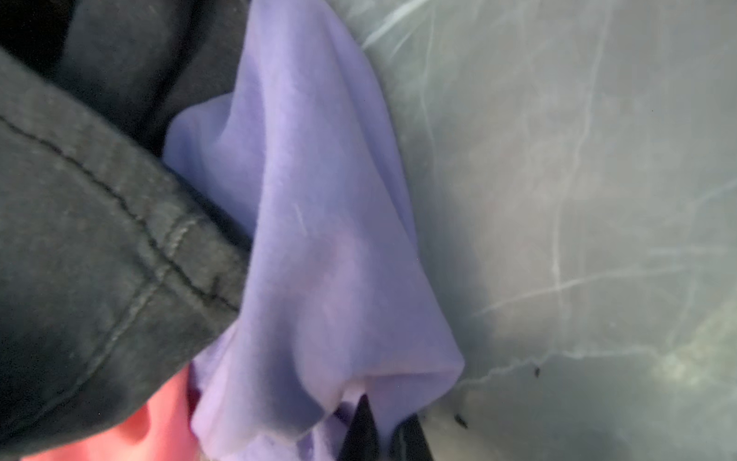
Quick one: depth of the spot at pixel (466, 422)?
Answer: around 9.3 cm
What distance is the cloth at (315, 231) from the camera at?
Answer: around 7.3 cm
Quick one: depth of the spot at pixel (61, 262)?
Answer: around 8.8 cm
